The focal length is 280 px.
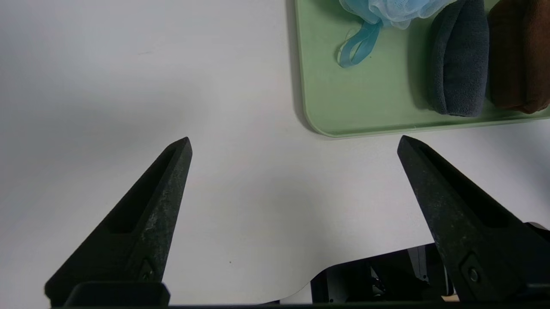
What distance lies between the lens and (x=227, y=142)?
27.5 cm

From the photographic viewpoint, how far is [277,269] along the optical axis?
292 mm

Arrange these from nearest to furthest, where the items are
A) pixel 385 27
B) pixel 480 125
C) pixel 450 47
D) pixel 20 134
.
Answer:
pixel 20 134
pixel 450 47
pixel 385 27
pixel 480 125

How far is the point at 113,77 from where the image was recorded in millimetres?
249

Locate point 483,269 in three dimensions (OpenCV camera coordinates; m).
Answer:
(0.057, 0.031, 0.074)

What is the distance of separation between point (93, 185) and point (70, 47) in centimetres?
12.2

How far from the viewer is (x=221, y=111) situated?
0.27m

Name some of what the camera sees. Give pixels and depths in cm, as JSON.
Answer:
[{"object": "tray", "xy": [343, 112], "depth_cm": 30.3}, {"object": "table", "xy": [129, 86], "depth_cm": 25.2}]

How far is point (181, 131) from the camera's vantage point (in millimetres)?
264

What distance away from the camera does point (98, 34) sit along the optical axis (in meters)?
0.24

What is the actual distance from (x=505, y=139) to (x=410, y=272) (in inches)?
8.84

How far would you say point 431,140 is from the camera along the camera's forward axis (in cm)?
33.3

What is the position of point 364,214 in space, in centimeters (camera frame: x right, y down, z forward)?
(10.5, 7.1, 31.5)

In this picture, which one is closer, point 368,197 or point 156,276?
point 156,276

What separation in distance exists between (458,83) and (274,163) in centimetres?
21.0

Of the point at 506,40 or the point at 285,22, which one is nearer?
the point at 285,22

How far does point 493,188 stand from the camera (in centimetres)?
36.0

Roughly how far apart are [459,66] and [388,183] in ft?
0.47
